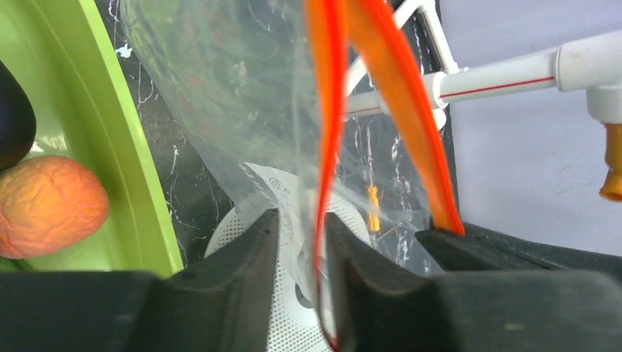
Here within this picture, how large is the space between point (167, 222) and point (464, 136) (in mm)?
726

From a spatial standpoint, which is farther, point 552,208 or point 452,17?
point 452,17

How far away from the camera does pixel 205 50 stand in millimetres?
312

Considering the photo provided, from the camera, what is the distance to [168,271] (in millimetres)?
227

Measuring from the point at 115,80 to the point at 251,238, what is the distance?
0.161 metres

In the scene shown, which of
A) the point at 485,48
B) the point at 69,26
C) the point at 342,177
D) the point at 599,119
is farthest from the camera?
the point at 485,48

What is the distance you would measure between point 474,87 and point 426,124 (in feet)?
0.645

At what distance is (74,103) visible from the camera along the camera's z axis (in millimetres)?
234

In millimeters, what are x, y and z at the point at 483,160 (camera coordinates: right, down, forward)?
(415, -44, 731)

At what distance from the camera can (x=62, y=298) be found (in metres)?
0.031

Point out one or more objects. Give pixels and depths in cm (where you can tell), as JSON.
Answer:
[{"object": "orange-red fruit", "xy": [48, 206], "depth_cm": 18.7}, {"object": "zipper", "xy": [328, 110]}, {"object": "zip-top bag", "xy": [234, 95]}, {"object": "eggplant", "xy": [11, 121]}, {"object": "green tray", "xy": [110, 147], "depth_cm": 22.7}]

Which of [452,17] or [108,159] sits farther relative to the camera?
[452,17]

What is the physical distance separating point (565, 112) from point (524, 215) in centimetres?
23.0

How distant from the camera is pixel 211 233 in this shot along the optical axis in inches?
12.85

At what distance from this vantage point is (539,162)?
65.1 centimetres

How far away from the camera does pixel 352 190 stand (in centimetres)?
47.8

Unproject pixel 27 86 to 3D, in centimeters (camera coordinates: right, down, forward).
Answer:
(-19.9, -6.7, 22.4)

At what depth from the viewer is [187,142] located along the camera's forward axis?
1.014ft
